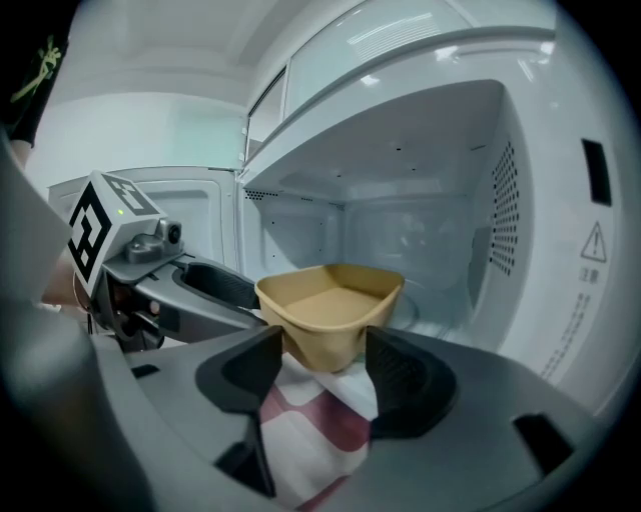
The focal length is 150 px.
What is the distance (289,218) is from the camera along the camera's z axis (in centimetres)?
28.9

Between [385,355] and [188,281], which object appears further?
[188,281]

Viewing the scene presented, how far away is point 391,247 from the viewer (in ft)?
1.045

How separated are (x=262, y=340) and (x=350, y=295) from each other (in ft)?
0.397

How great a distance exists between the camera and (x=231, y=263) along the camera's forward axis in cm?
22.0

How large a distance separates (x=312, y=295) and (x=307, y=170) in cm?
14.1

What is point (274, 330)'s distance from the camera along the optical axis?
0.283 feet

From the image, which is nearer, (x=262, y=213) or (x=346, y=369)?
(x=346, y=369)

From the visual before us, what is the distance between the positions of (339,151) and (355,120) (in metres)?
0.043

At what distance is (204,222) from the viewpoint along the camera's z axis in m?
0.191

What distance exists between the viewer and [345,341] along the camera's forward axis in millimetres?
86

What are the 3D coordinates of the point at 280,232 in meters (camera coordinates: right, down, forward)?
(-0.076, -0.042, 0.284)

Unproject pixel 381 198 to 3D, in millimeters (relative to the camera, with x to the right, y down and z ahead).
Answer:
(129, -119, 298)

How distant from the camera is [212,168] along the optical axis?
178 mm

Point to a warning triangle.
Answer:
(594, 243)

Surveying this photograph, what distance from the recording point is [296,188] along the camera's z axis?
23.3 centimetres

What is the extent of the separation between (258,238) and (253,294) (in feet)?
0.411

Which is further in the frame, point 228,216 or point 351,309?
point 228,216
